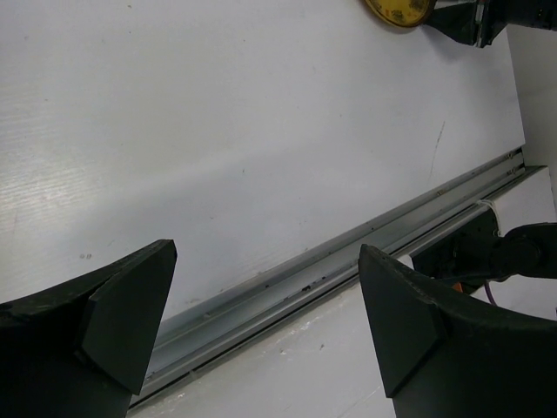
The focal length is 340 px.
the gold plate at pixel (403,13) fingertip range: 447 millimeters.
